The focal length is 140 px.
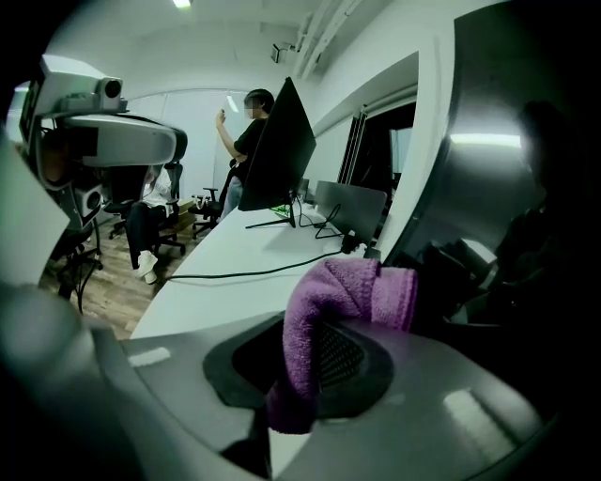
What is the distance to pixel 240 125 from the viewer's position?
1.944m

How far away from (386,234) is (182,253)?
2024 mm

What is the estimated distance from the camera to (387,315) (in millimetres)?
72

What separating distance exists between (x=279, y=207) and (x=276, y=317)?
0.935 metres

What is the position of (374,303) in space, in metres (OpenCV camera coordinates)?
(0.046, 0.039, 0.077)

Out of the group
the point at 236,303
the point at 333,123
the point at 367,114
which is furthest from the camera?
the point at 333,123

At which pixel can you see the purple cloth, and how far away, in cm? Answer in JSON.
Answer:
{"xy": [324, 315], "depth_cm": 8.6}

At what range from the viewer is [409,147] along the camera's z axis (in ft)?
1.365

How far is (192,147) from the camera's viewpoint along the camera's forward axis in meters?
1.876

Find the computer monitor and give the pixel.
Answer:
(512, 179)

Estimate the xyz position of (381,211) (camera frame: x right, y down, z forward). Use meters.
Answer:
(0.304, -0.104, 0.478)

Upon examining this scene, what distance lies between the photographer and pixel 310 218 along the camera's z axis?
35.83 inches

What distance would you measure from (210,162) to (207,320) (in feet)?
9.022

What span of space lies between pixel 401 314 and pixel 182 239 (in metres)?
2.439

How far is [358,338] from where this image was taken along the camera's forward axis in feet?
0.199

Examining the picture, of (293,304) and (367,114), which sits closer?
(293,304)

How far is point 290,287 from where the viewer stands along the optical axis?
30.9cm

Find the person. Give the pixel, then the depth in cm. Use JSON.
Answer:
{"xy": [251, 139], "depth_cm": 85.5}

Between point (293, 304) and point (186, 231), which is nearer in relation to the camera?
point (293, 304)

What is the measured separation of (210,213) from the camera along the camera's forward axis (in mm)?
1807
